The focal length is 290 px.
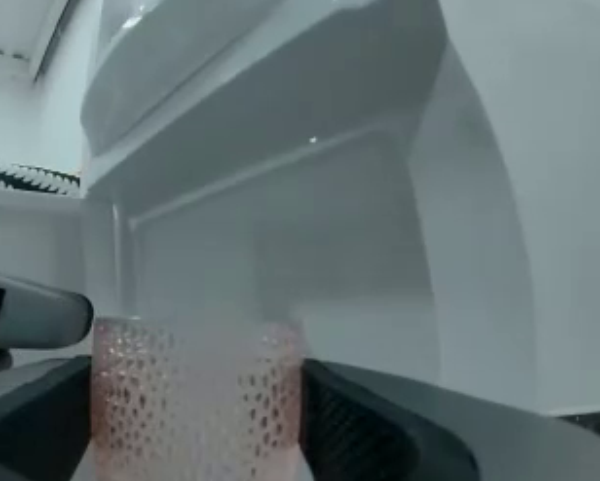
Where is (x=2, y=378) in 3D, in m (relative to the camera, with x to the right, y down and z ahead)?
(-0.067, 0.037, 0.044)

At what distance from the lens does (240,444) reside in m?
0.077

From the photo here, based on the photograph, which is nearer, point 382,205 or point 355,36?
point 355,36

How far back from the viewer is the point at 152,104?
0.150m

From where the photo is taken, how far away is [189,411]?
0.237 feet

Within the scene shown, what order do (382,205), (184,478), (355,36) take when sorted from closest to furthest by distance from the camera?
(184,478)
(355,36)
(382,205)

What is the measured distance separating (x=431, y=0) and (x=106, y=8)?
36.4 cm

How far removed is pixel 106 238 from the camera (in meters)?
0.230

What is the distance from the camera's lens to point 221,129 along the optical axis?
5.93 inches

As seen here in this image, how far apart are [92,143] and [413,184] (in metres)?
0.221

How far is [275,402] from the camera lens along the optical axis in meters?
0.084

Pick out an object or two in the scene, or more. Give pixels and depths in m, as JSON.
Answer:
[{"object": "pink cup", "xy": [189, 427], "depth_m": 0.072}]

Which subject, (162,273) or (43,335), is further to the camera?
(162,273)

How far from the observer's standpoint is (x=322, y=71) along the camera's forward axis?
4.82 inches

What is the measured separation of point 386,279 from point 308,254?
43 millimetres

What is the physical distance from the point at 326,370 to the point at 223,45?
0.143m

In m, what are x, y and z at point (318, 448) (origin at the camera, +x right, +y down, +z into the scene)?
(0.009, 0.061, 0.081)

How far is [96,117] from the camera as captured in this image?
0.532 ft
